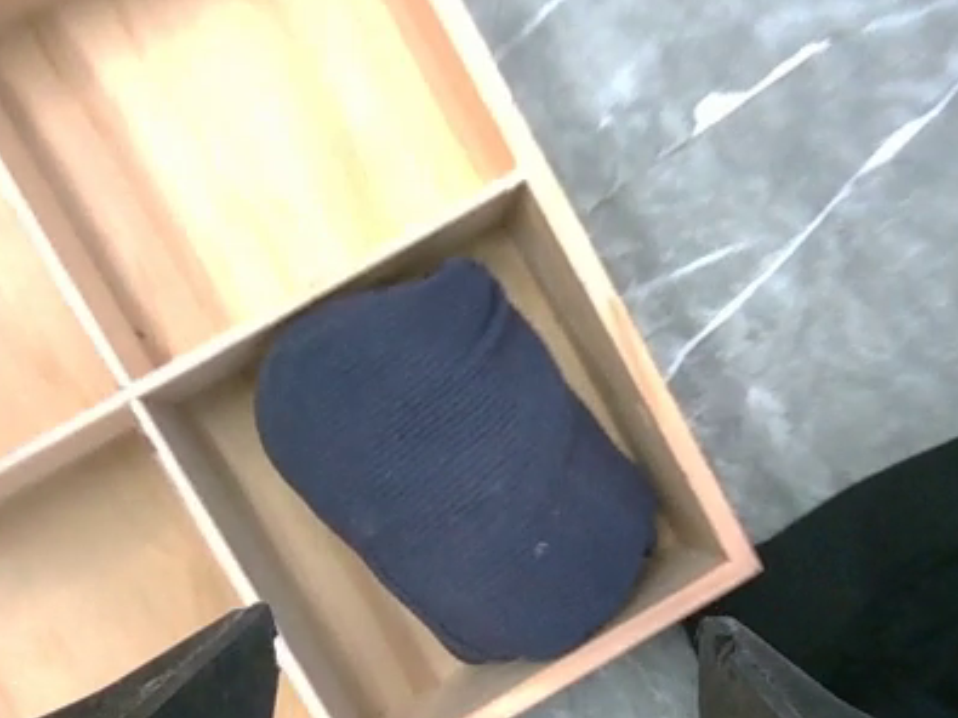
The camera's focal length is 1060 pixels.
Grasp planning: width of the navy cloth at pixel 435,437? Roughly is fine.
Roughly 7 centimeters.

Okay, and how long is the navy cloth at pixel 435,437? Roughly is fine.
Roughly 10 centimeters.

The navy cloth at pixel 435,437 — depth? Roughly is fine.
Roughly 25 centimeters.

